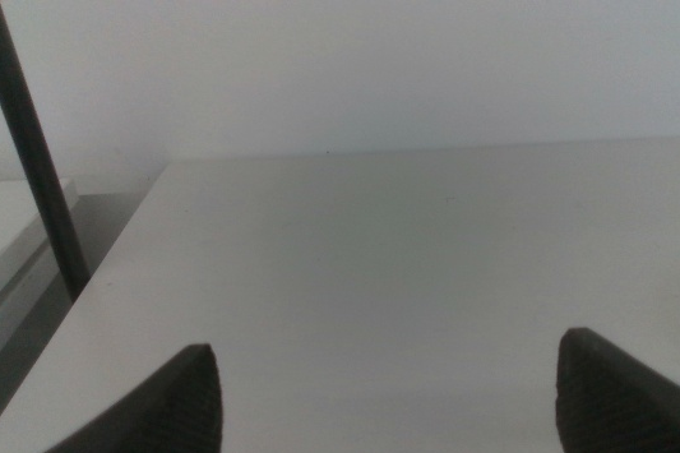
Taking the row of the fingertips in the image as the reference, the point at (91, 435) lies below it.
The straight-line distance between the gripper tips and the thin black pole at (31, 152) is 374 mm.
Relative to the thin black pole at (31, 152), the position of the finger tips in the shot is lower.
